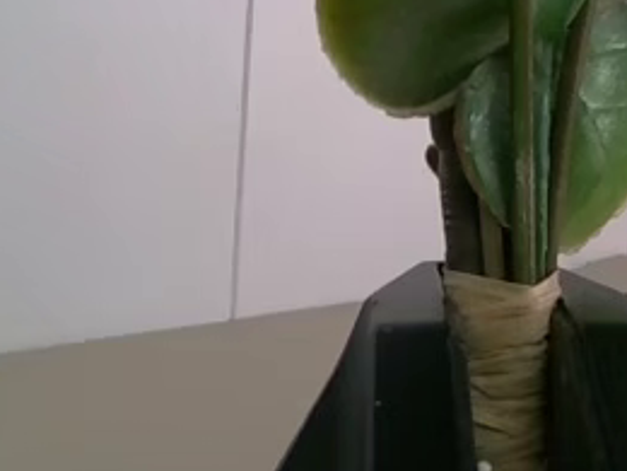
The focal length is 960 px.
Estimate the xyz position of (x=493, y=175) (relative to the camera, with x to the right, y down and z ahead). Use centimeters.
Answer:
(1.6, -0.5, 8.4)

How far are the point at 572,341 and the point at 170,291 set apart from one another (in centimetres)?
55.1

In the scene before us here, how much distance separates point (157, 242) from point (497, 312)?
0.530m

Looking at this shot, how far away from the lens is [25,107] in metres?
0.534

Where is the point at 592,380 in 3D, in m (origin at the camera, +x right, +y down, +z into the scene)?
(0.023, 0.012, 0.076)

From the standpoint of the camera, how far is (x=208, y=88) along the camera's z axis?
59.1 cm

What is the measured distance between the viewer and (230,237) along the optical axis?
632mm

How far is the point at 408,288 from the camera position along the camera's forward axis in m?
0.091

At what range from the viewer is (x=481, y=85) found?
0.272 ft

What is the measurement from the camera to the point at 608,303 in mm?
86

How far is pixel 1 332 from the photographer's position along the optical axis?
0.566 m

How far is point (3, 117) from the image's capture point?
20.84 inches

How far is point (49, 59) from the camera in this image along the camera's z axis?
1.748 feet

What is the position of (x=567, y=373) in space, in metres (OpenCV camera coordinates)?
(0.022, 0.012, 0.079)
